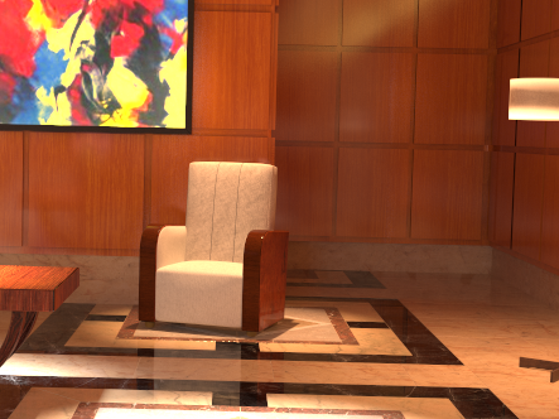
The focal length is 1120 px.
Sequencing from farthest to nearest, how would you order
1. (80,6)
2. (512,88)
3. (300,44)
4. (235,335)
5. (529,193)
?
1. (300,44)
2. (529,193)
3. (80,6)
4. (235,335)
5. (512,88)

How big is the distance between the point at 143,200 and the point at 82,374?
2.22 meters

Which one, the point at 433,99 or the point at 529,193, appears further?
the point at 433,99

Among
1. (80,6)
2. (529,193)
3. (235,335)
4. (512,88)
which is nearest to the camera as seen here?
(512,88)

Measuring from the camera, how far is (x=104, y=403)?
15.3 ft

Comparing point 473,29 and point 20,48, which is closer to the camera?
point 20,48

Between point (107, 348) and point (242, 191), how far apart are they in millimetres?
1393

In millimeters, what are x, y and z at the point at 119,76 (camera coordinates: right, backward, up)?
(-1029, -7122, 854)

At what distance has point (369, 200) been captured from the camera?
31.2ft

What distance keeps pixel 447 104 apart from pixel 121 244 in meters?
3.48

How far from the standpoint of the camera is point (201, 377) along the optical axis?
5205mm

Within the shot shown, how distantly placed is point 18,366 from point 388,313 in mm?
2808

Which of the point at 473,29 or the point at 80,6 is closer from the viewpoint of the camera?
the point at 80,6

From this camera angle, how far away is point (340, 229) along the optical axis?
952cm

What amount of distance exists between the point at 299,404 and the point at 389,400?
41 cm

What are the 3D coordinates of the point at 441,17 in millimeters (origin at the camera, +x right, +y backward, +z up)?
(1338, -9436, 1603)

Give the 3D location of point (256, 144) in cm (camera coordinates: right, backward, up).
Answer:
(-15, -726, 42)

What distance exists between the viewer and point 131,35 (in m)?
7.11

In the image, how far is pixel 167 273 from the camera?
6387mm

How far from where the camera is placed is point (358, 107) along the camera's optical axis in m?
9.46

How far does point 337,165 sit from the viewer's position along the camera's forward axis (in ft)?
31.2

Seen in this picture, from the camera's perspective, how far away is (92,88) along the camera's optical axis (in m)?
7.12

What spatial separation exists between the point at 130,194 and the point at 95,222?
29 cm
